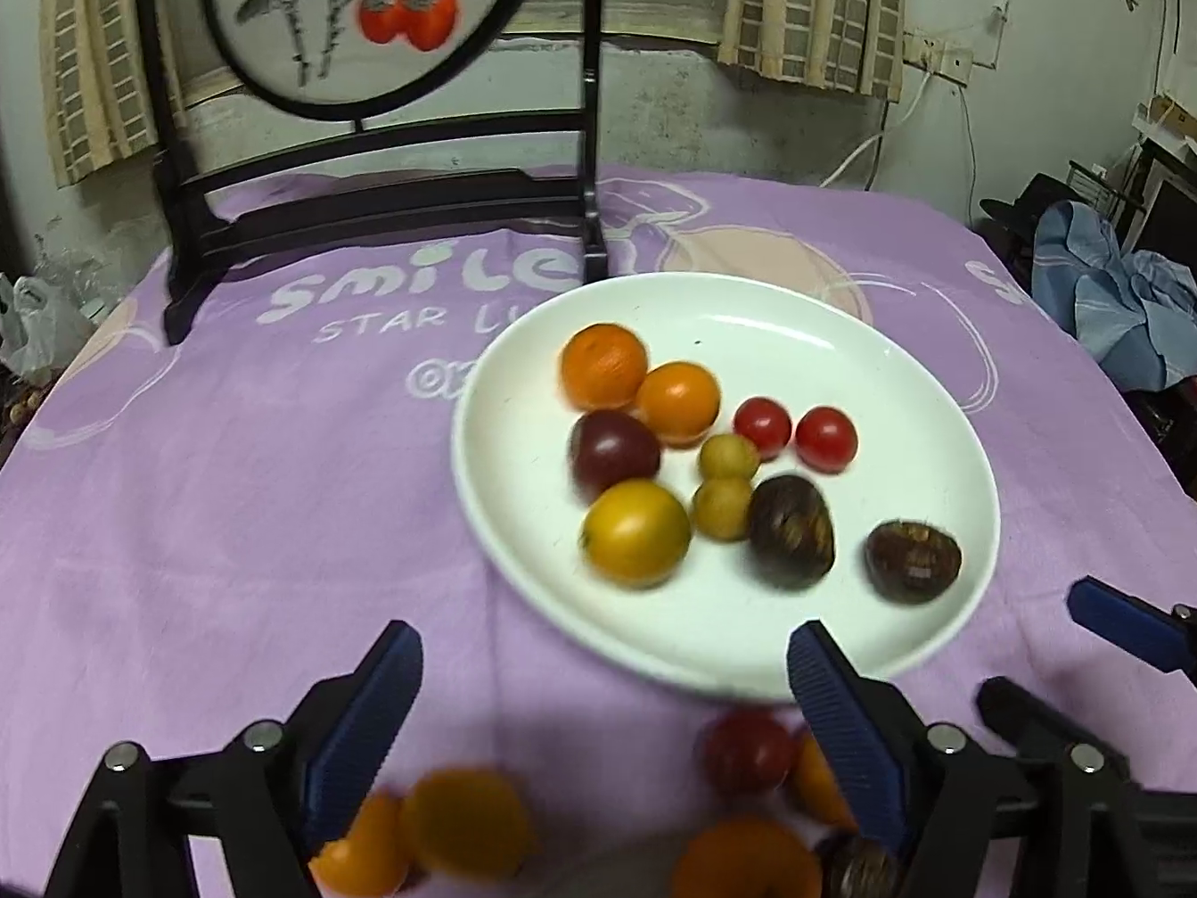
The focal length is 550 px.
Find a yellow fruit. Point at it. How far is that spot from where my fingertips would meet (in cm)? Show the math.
Where the fingertips would meet: at (601, 621), depth ≈ 13.1 cm
Yellow fruit: at (635, 532), depth ≈ 18.5 cm
Ahead = object depth − fingertip depth = 18.5 − 13.1 = 5.4 cm
Right of the fingertips ≈ 1.2 cm
Down from the fingertips ≈ -1.6 cm
Distance = √(ahead² + right² + down²) = √(5.4² + 1.2² + (-1.6)²) = 5.8 cm
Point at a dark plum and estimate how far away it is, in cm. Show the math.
Position in the image: (613, 451)
Opposite edges: (570, 465), (651, 433)
Size in the image = √((651 − 570)² + (465 − 433)²) = 87 px
Actual size ≈ 3.4 cm
Depth = focal length × actual size / size in the image = 550 × 3.4 / 87 = 21.5 cm
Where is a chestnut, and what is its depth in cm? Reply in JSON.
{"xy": [857, 885], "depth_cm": 12.1}
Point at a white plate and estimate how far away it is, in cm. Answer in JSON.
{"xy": [898, 377], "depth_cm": 27.6}
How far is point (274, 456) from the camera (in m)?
0.25
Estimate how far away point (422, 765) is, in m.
0.16
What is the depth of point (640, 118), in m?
0.85
